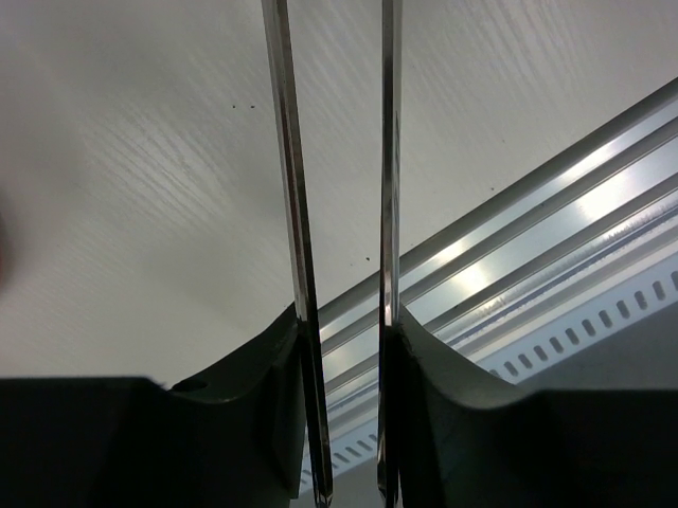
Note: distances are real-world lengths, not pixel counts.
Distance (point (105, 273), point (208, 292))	5.3 cm
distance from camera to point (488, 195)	20.7 cm
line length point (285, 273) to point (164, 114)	9.6 cm
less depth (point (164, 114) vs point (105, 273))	point (164, 114)
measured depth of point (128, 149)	18.1 cm
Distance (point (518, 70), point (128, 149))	17.2 cm
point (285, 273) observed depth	22.3 cm
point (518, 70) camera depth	17.5 cm
